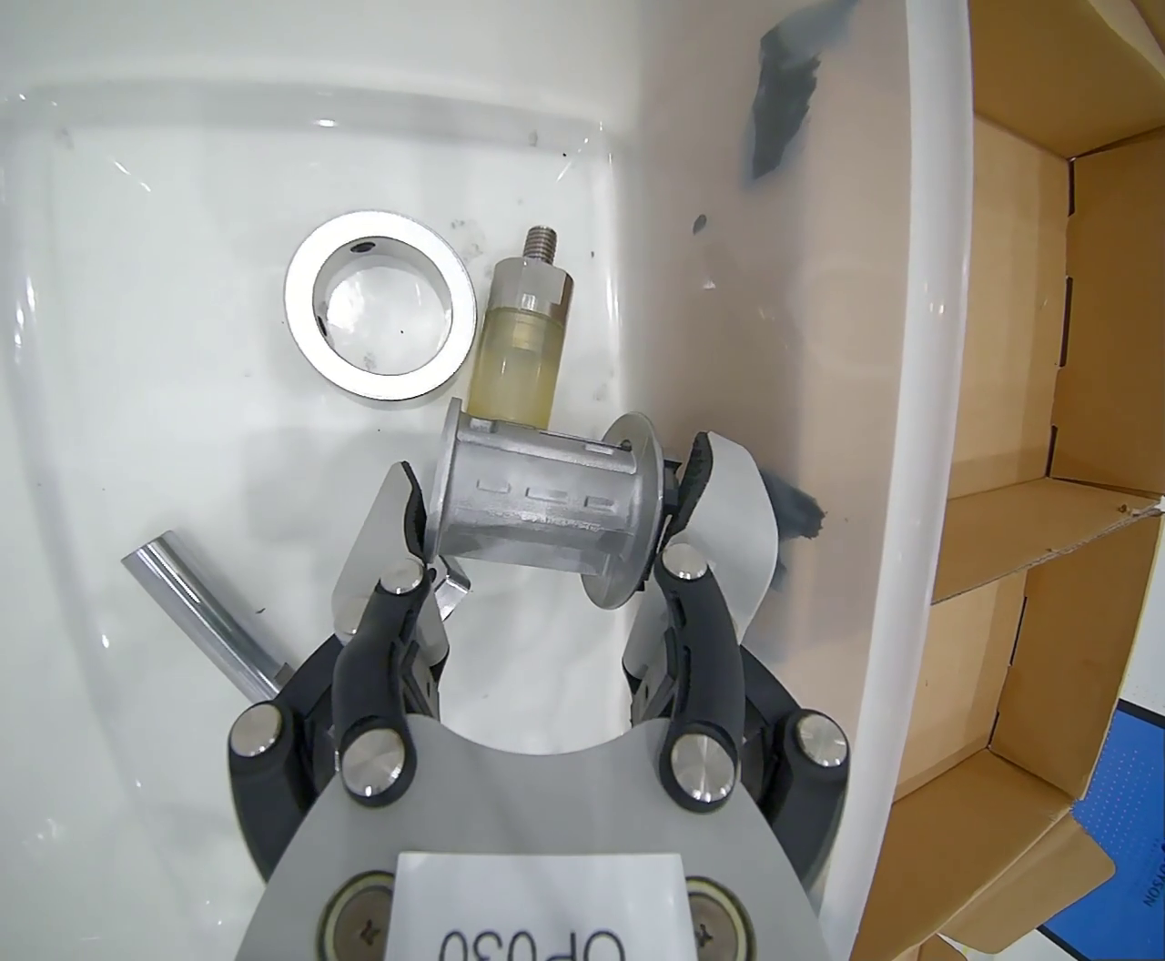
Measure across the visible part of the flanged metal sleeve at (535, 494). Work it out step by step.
Actual span ≈ 5.2 cm
Opposite edges: (435, 476), (660, 518)
Apparent span = sqrt((660 - 435)^2 + (518 - 476)^2) = 229 px
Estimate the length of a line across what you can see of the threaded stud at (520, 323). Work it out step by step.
Actual span ≈ 2.3 cm
Opposite edges: (485, 317), (565, 332)
Apparent span = sqrt((565 - 485)^2 + (332 - 317)^2) = 81 px
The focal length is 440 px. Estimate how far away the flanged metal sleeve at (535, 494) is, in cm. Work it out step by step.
Depth = focal length * actual span / apparent span = 440 * 5.2 / 229 = 10.0 cm
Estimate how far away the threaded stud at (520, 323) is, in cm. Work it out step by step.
Depth = focal length * actual span / apparent span = 440 * 2.3 / 81 = 12.5 cm
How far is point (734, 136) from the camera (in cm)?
10.0
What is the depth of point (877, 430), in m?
0.08
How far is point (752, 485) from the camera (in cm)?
10.0
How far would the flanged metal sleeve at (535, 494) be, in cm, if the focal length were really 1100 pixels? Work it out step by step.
Depth = focal length * actual span / apparent span = 1100 * 5.2 / 229 = 25.0 cm
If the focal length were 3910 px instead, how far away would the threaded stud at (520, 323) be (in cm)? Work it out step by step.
Depth = focal length * actual span / apparent span = 3910 * 2.3 / 81 = 111.0 cm
